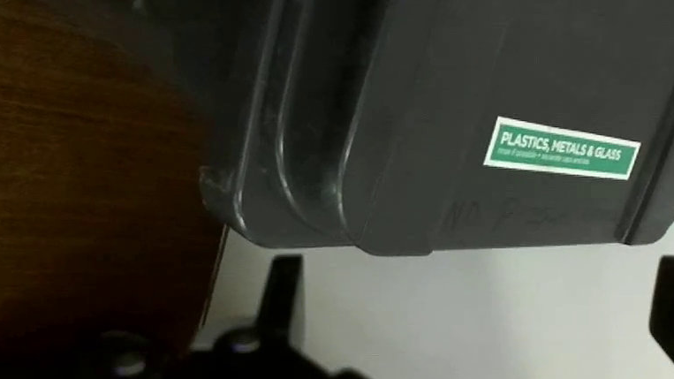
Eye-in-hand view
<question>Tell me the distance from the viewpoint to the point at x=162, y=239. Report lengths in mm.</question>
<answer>1428</answer>
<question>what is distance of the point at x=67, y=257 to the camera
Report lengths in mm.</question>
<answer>1312</answer>
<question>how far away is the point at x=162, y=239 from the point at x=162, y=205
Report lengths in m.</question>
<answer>0.081</answer>
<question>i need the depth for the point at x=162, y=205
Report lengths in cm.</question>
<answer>140.3</answer>
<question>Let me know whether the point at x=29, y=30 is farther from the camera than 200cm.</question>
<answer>no</answer>
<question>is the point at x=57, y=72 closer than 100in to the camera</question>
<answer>yes</answer>
